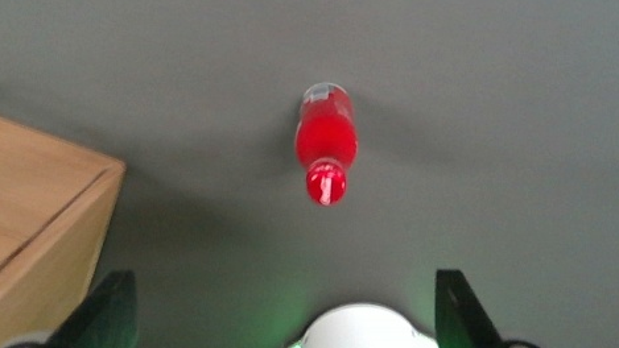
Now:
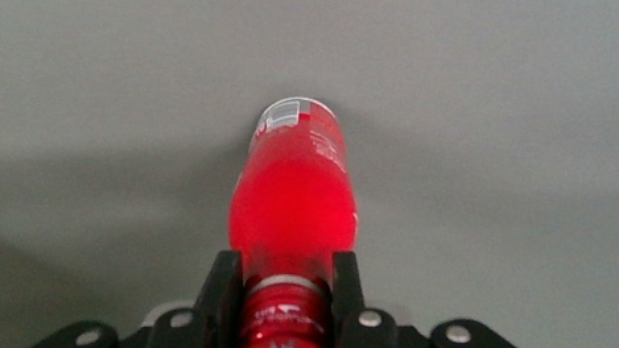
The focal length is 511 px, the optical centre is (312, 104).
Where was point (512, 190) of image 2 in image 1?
[458, 144]
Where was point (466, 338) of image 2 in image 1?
on the gripper
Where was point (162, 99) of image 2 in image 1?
[242, 86]
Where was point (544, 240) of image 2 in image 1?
[480, 177]
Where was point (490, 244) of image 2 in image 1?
[445, 179]
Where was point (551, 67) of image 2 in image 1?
[480, 67]
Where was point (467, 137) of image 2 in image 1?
[428, 111]
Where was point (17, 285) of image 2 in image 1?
[152, 198]
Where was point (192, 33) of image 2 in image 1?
[259, 47]
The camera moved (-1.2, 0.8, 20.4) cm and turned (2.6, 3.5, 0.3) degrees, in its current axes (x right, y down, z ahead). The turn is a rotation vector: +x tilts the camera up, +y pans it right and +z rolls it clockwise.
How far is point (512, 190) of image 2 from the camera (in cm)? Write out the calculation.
In image 1: (458, 144)
Lens distortion: small
With the camera's turn undone = (458, 144) rotated by (-2.6, -3.5, -0.3) degrees = (426, 166)
Disparity in x = 426 - 512 = -86 px
Pixels from centre = 426 - 312 = 114 px
Depth = (focal length * move right - pixels from centre * move ahead) / disparity = (511 * (-1.2) - 114 * 20.4) / (-86) = (-613.2 - 2325.6) / (-86) = -2938.8 / (-86) = 34.2 cm
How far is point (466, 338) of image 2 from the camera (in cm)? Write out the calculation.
In image 1: it moves with the camera, so can't triangulate
Estimated depth ~ 9.9 cm
